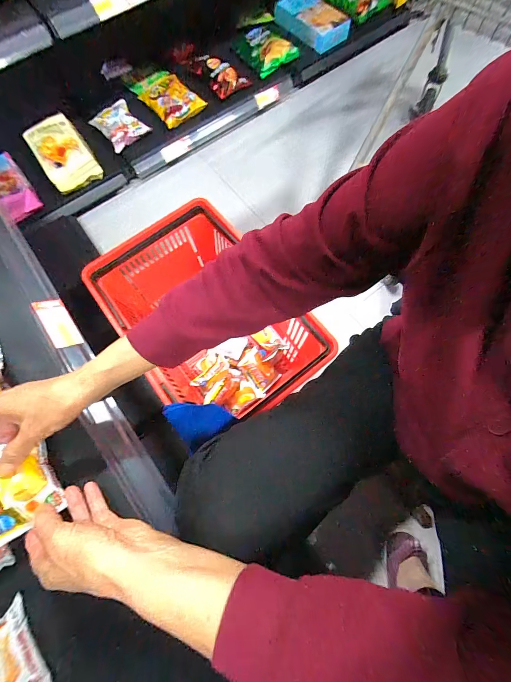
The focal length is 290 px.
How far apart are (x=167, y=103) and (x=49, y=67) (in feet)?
1.057

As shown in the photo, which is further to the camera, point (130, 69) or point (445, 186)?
point (130, 69)

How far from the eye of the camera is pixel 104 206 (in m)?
0.996

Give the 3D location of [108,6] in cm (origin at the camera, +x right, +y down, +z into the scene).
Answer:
(-33.2, -75.8, 66.6)

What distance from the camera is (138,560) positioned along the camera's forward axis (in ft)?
0.778

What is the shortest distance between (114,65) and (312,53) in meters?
0.663

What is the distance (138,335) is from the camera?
0.314 meters

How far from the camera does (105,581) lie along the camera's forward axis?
23.1 cm

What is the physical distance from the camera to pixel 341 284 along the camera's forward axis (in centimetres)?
30.8

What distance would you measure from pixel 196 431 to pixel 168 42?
45.20 inches

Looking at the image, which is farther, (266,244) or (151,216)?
(151,216)

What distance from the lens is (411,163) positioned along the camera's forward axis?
0.704ft

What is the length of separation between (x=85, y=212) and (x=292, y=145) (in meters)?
0.742

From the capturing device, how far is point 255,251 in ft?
1.044

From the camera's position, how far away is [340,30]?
0.967 m

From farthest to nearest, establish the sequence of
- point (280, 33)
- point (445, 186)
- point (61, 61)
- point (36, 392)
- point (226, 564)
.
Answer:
point (280, 33), point (61, 61), point (36, 392), point (226, 564), point (445, 186)

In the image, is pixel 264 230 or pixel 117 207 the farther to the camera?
pixel 117 207

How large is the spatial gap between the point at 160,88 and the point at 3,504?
1158 millimetres

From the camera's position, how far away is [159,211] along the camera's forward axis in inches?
44.48

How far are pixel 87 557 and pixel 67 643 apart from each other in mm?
250

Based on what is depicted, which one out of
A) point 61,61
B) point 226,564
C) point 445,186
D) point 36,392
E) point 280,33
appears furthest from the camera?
point 280,33

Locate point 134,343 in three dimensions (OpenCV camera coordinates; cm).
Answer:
(-13.1, 0.2, 31.6)

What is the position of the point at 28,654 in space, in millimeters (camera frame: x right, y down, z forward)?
(-236, 325, 305)
